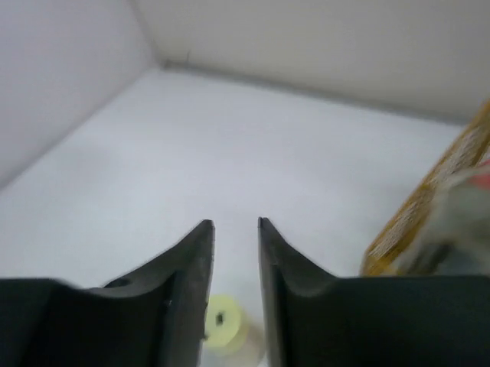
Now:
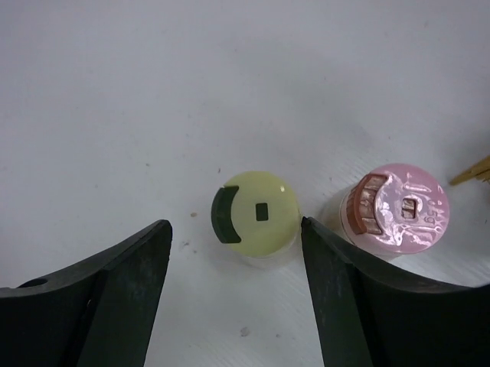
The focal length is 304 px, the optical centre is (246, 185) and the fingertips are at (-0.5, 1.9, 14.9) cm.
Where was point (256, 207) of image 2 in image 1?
[216, 316]
